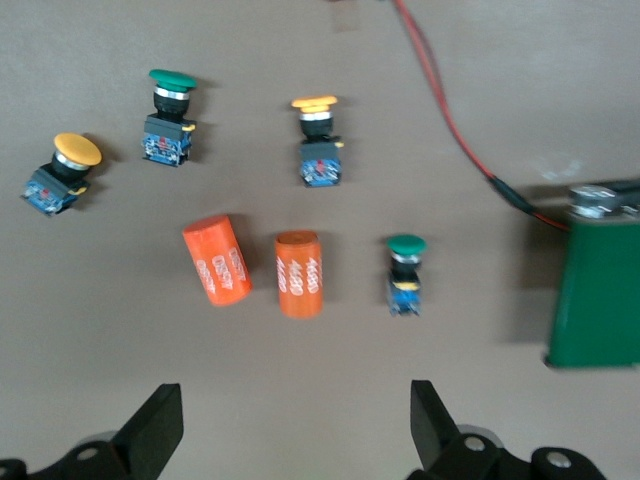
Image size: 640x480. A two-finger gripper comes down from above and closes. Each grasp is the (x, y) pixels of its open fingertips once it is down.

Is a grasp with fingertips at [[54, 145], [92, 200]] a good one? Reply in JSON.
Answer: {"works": true}

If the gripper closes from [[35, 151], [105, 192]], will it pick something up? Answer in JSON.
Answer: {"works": true}

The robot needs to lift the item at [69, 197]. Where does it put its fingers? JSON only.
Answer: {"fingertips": [[43, 154], [98, 193]]}

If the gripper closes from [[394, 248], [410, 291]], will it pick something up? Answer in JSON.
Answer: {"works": false, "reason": "too_narrow"}

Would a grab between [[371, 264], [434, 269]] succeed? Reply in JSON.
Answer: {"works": true}

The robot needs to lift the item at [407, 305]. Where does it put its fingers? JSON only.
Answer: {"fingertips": [[378, 272], [426, 271]]}

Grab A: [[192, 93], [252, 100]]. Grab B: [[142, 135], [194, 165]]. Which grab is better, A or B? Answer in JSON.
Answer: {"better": "B", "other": "finger_hits_object"}

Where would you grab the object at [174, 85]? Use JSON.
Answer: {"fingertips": [[142, 112], [208, 125]]}

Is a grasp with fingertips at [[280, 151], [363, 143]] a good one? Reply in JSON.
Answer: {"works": true}

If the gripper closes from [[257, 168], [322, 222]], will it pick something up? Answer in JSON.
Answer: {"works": false, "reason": "misses"}

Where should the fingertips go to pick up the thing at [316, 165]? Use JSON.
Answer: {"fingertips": [[289, 144], [352, 138]]}

